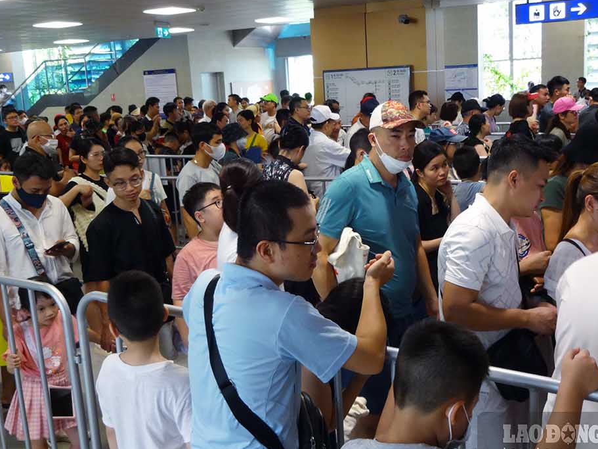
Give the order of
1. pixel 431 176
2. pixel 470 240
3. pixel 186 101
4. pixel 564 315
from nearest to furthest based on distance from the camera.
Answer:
1. pixel 564 315
2. pixel 470 240
3. pixel 431 176
4. pixel 186 101

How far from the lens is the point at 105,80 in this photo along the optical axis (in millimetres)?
25292

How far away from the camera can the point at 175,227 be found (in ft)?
28.3

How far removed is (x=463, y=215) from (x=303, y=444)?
3.95ft

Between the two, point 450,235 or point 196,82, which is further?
point 196,82

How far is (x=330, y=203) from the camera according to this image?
3405 millimetres

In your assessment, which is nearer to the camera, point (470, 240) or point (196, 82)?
point (470, 240)

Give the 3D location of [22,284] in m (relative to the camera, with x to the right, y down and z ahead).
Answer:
(-1.22, 0.27, 3.13)

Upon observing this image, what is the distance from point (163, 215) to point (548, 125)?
5.09 meters

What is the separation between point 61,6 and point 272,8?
4203mm

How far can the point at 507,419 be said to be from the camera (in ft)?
8.60

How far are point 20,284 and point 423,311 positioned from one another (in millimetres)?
2072

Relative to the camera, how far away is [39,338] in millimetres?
3162

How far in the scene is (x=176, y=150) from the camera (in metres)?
10.4

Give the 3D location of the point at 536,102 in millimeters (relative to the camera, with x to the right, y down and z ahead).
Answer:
(3893, -1999, 11358)

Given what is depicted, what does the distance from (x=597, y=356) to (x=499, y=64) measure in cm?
2154

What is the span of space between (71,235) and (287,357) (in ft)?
9.21

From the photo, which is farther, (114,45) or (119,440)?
(114,45)

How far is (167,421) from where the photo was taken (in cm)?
247

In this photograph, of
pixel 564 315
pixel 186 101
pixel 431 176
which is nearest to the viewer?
pixel 564 315

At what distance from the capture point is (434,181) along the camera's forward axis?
445 centimetres

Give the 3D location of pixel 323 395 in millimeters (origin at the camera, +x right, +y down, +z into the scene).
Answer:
(79, 552, 2241)

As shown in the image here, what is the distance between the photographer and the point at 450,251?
269 centimetres
